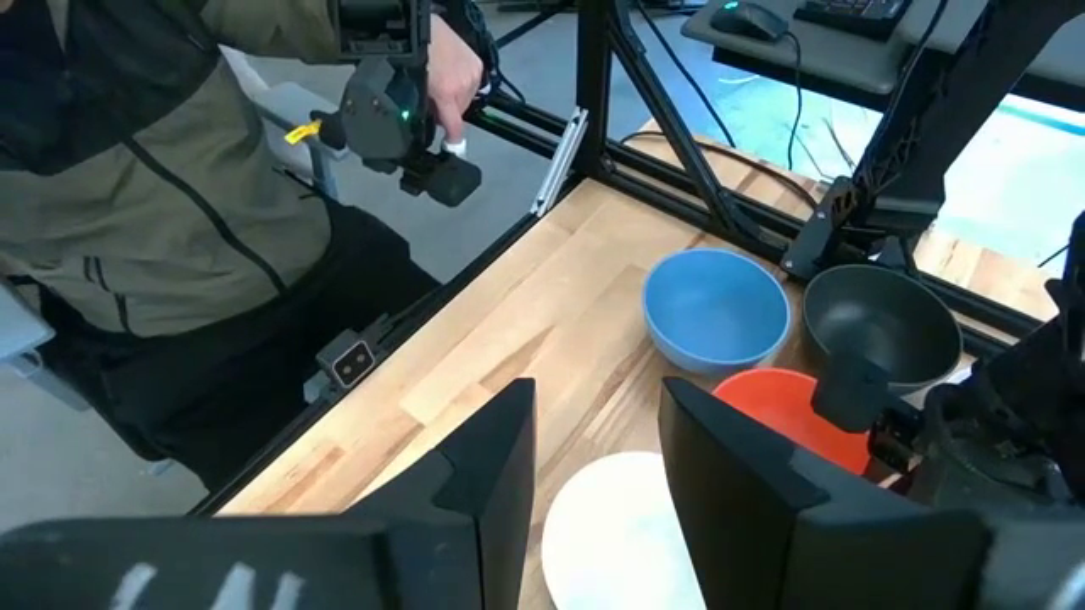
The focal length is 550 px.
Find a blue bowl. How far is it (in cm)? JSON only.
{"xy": [717, 310], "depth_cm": 62.0}
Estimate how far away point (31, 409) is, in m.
1.472
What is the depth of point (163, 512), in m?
1.294
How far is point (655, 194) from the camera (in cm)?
76.0
